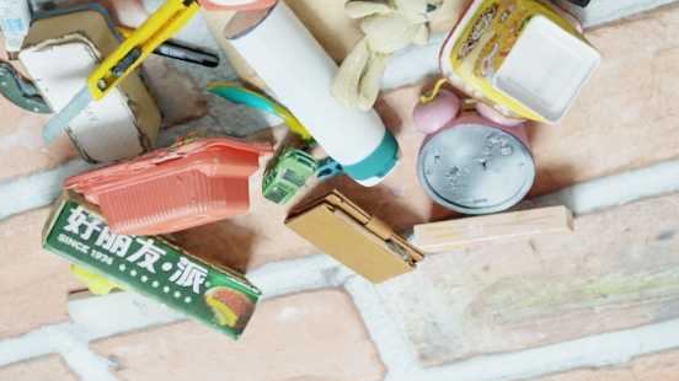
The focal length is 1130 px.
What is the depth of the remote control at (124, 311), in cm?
137.1
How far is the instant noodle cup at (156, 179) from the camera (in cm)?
115.7
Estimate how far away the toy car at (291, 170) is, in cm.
119.8
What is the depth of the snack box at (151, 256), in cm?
124.6
